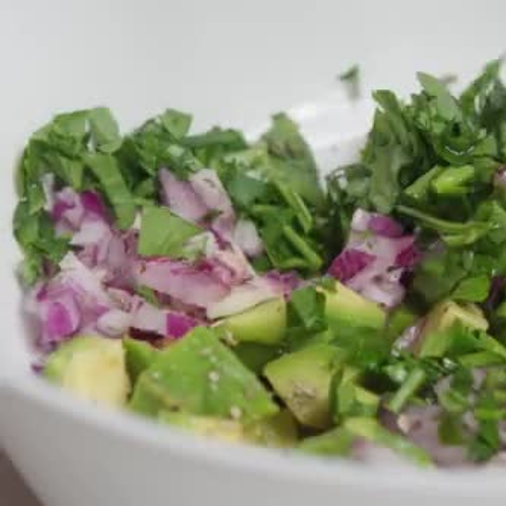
Depth estimate for the diced avocado at pixel <201, 382>, please. Report lengths in centimetres.
34.6 centimeters
gripper aperture needed for the diced avocado at pixel <201, 382> in centimetres?
1.6 centimeters
What's the real length of the diced avocado at pixel <201, 382>, longest dimension in centimetres?
2.4 centimeters
Report the depth value at the chopped red onion at pixel <181, 281>. Report lengths in centimetres.
38.4 centimeters
Using depth, how far is the chopped red onion at pixel <181, 281> from the diced avocado at pixel <201, 382> in centimetres?
4.3 centimeters
